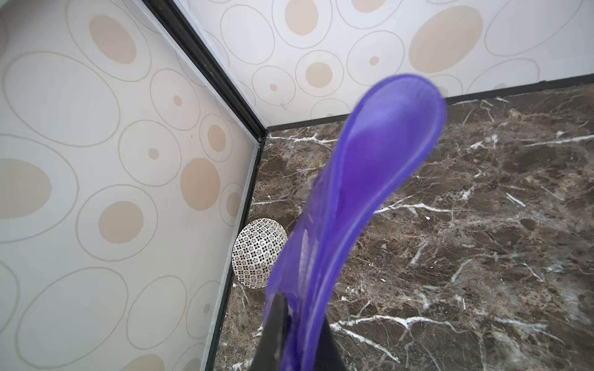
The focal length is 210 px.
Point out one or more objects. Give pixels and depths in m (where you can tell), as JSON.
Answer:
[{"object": "patterned bowl", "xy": [256, 253], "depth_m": 0.367}, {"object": "purple boot", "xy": [369, 192]}]

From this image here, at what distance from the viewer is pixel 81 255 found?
26.5 cm

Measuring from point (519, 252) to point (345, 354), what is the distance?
279 millimetres

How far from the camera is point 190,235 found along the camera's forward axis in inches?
16.30

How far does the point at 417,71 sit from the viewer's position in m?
0.41

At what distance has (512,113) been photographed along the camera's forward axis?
359 millimetres

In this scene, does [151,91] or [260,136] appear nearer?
[151,91]

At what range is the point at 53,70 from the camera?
0.814 feet

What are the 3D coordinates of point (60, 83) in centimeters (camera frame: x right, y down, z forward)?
(-28.6, -11.6, 25.3)

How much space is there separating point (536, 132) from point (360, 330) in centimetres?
40.8

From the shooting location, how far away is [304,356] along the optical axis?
64 mm

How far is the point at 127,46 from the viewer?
323mm

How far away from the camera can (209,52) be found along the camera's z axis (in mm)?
430

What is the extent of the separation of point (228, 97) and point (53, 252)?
39.1 centimetres

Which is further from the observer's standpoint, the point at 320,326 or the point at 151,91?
the point at 151,91

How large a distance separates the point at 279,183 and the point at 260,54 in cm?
25.8

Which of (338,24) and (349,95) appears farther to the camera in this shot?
(349,95)

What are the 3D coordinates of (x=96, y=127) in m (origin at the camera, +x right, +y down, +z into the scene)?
(-0.271, -0.074, 0.284)
